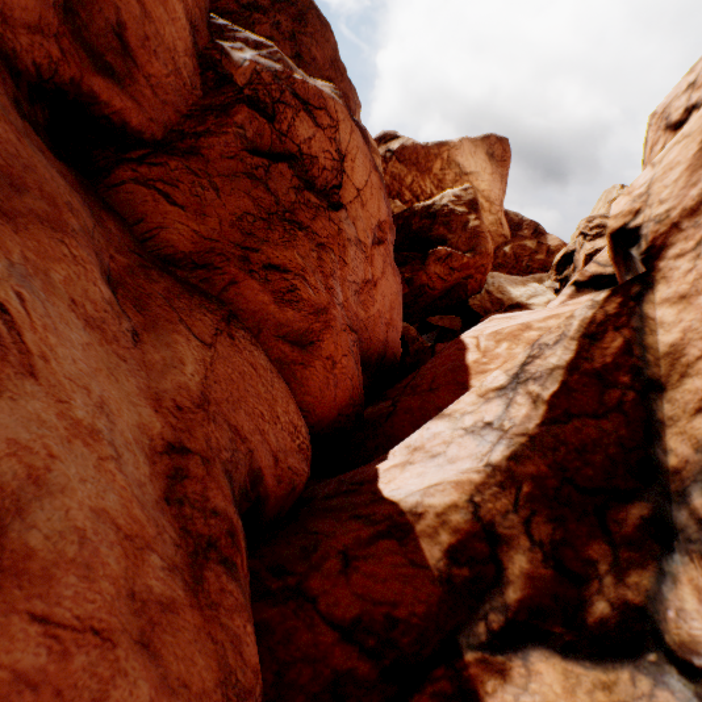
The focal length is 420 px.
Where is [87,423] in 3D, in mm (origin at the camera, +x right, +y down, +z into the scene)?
(-2990, 812, 4897)

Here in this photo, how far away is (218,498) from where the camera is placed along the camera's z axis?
6.16m

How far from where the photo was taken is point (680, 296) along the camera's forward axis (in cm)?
804

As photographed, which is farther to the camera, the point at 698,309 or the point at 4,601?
the point at 698,309

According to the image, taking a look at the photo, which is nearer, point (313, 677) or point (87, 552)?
point (87, 552)

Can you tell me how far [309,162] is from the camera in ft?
56.7

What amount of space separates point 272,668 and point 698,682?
20.5 ft

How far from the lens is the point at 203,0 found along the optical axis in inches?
646

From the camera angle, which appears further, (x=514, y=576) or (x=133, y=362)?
(x=514, y=576)

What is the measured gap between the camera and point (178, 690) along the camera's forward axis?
4106mm

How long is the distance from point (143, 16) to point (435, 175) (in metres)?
41.8

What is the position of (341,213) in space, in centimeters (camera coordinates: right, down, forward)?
(-41, -592, 1769)

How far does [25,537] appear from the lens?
3.72 m

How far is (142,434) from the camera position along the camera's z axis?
5807mm

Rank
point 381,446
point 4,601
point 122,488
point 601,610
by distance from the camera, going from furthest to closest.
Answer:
1. point 381,446
2. point 601,610
3. point 122,488
4. point 4,601

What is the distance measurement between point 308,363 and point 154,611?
7.42 meters

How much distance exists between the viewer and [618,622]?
23.0 feet

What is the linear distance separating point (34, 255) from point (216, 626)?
528 cm

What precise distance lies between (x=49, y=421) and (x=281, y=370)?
6.72 metres

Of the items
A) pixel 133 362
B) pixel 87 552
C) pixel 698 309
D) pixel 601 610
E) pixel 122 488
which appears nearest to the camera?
pixel 87 552

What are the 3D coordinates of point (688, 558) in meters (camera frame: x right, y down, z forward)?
(5.54, 3.37, 7.00)

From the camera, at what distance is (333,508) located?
8846 millimetres

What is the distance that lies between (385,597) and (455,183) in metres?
50.3
